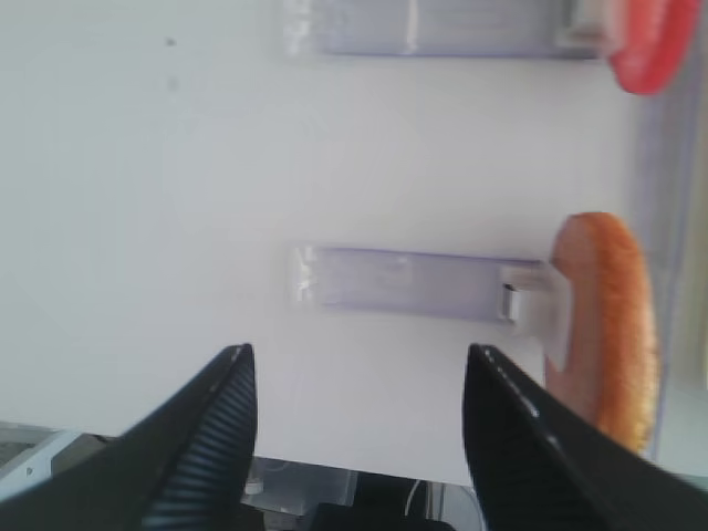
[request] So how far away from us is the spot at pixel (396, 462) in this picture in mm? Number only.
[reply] 302
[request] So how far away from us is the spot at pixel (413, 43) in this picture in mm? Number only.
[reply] 266
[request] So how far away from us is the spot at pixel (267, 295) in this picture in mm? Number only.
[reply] 299
